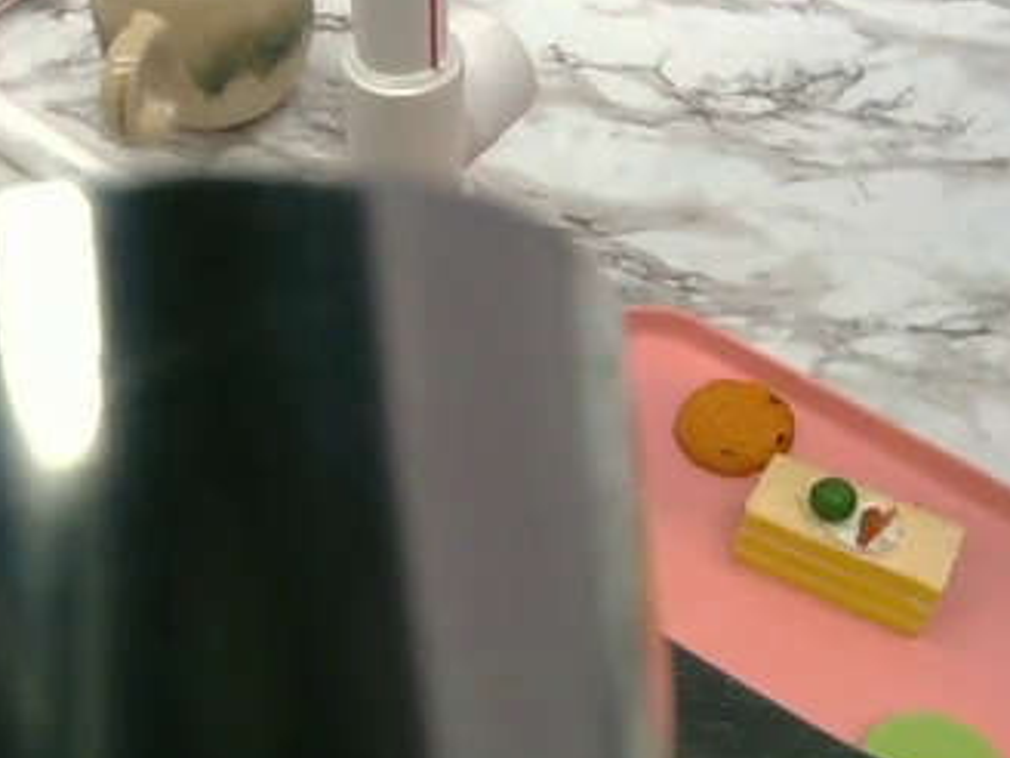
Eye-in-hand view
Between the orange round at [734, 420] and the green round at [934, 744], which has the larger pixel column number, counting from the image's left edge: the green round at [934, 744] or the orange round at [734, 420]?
the green round
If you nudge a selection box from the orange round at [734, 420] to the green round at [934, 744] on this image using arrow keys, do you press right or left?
right
